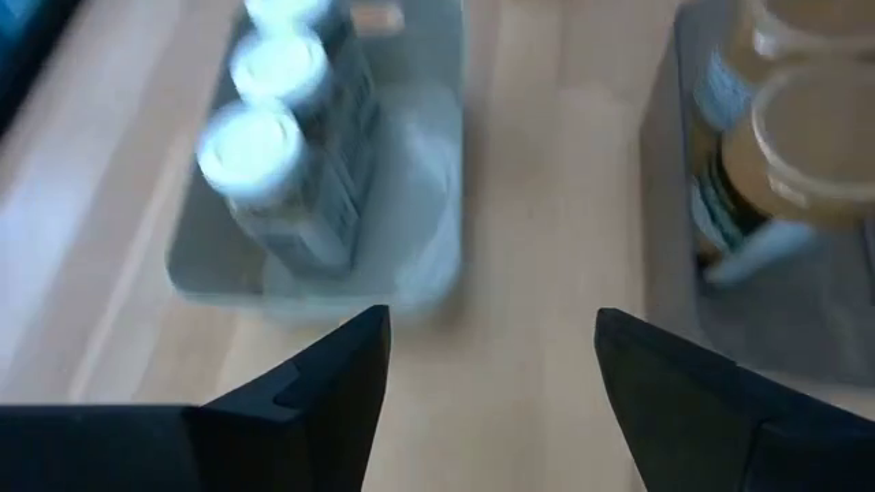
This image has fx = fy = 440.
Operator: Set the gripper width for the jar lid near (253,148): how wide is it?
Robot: 0.045 m
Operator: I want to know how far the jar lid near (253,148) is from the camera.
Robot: 0.187 m
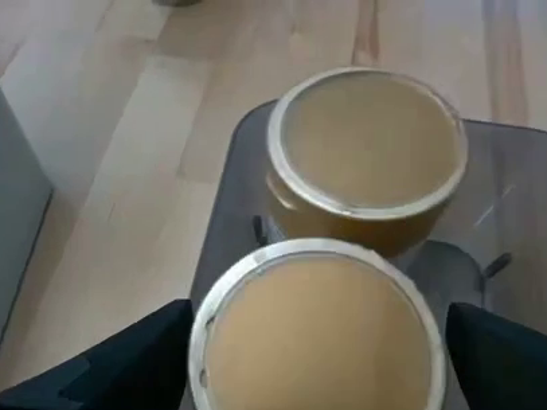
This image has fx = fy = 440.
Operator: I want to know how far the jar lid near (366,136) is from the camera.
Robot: 0.123 m
